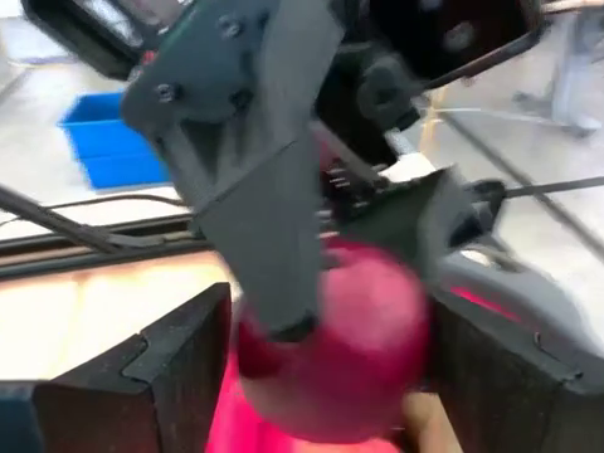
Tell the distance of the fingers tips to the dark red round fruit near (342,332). I'd put it at 1.1 inches.
